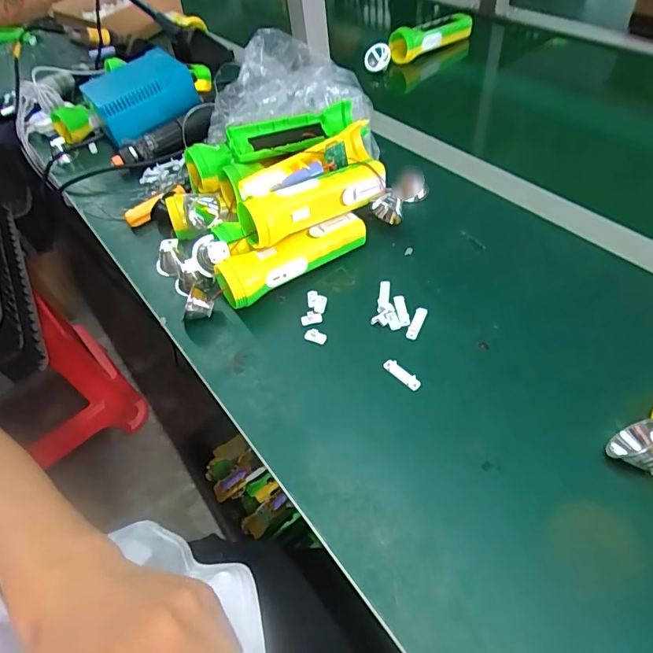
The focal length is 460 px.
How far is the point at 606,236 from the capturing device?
1.662ft

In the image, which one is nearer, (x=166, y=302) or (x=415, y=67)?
(x=166, y=302)

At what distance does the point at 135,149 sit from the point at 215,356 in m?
0.398

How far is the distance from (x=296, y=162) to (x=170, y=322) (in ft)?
0.702

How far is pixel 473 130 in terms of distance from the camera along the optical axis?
1122 millimetres

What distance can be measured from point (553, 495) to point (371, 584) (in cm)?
14.5

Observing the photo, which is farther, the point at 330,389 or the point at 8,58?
the point at 8,58

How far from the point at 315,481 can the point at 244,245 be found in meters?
0.251

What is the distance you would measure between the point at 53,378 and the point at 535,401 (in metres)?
1.107

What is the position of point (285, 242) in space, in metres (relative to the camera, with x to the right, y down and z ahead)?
(-0.042, -0.087, 0.473)

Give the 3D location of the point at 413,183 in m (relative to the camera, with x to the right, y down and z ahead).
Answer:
(0.109, -0.179, 0.572)

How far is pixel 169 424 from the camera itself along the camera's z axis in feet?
4.373

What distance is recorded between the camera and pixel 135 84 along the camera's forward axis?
670mm

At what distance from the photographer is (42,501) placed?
285mm

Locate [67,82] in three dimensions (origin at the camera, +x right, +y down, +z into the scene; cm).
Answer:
(-47.3, -44.6, 83.3)

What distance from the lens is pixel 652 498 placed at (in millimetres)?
315

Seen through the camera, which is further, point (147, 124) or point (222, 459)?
point (222, 459)

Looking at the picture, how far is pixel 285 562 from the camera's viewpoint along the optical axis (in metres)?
0.482

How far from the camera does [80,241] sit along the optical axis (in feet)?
4.632

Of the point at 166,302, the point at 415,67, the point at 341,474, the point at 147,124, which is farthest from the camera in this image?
the point at 415,67

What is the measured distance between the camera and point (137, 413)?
4.376 ft

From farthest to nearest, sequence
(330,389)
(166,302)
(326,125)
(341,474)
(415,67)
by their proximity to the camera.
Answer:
(415,67) → (326,125) → (166,302) → (330,389) → (341,474)

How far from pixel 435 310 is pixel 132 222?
39.9 centimetres
